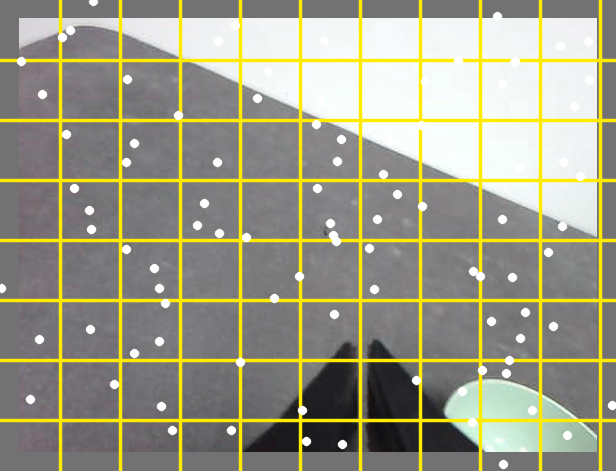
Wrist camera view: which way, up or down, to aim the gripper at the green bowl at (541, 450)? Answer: down
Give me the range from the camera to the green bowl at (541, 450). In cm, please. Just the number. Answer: 36.3
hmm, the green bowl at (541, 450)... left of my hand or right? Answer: right
